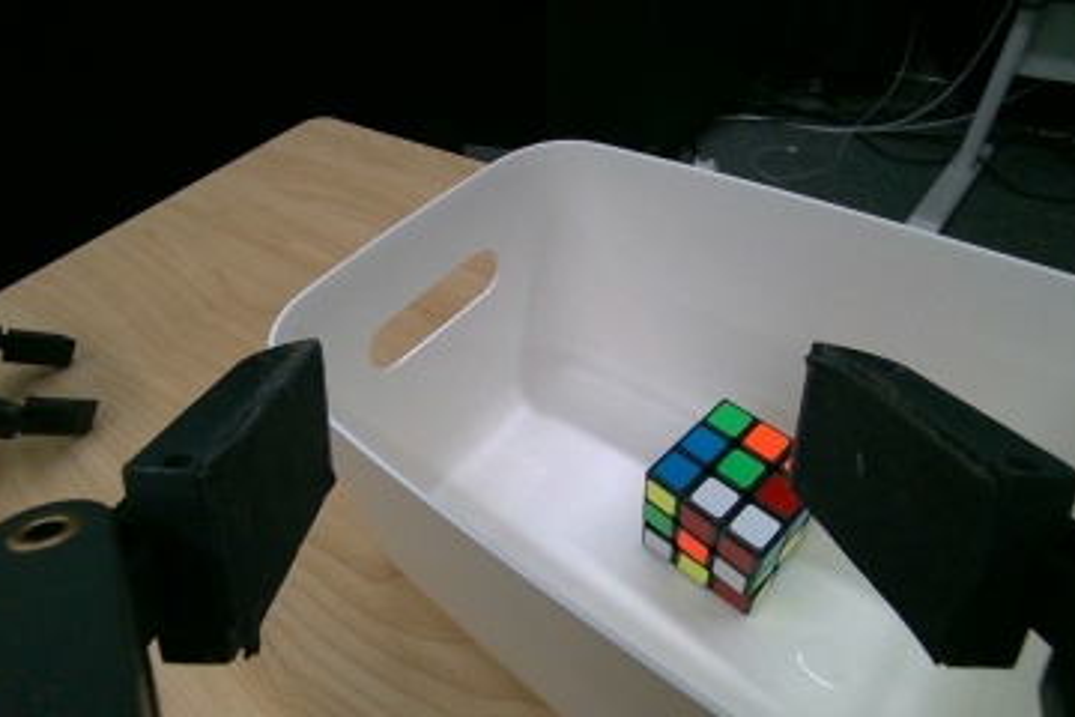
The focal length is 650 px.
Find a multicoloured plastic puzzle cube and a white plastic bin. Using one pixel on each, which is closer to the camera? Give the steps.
Multicoloured plastic puzzle cube: pixel (724, 512), depth ≈ 25.6 cm
White plastic bin: pixel (679, 273), depth ≈ 31.1 cm
Depths: 25.6 < 31.1
Closer: multicoloured plastic puzzle cube
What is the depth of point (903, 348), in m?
0.255
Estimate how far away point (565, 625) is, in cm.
16.3
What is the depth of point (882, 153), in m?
1.725
